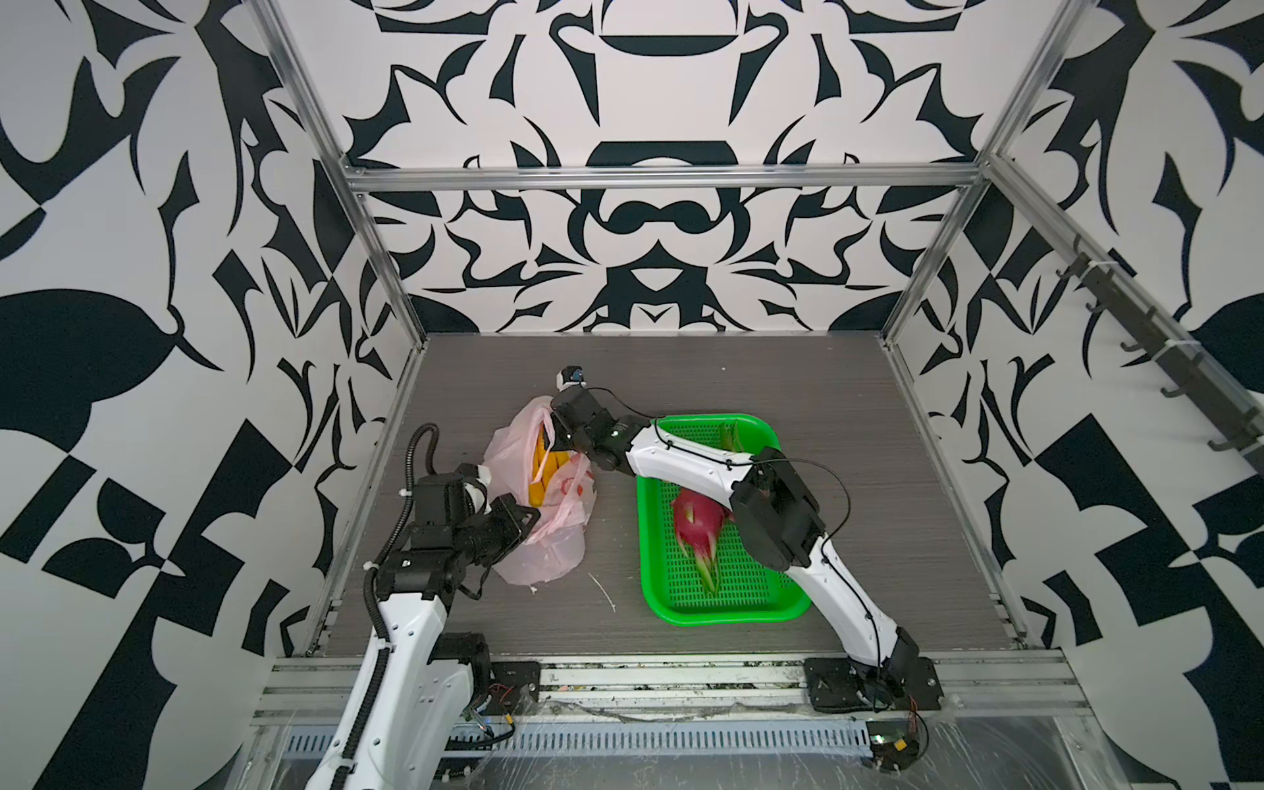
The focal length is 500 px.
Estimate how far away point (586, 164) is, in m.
0.96
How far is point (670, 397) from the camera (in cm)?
111.5
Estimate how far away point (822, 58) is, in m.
0.82
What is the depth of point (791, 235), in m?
1.08
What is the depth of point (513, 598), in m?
0.85
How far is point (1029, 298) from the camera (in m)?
0.85
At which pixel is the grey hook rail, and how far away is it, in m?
(1201, 382), 0.561 m
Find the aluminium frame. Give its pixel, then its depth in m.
(1041, 690), 0.762 m
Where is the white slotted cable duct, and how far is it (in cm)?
(591, 738), 71.7 cm
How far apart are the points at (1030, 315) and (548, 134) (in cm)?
90.1
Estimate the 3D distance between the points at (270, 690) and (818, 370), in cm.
120.8
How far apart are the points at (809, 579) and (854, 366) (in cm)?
74.1
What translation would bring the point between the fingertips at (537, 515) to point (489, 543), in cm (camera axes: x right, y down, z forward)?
-4.2, 0.6, -12.5
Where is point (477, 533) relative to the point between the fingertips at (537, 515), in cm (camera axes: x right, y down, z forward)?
-5.5, -1.0, -13.6
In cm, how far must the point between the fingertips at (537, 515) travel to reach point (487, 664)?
21.8
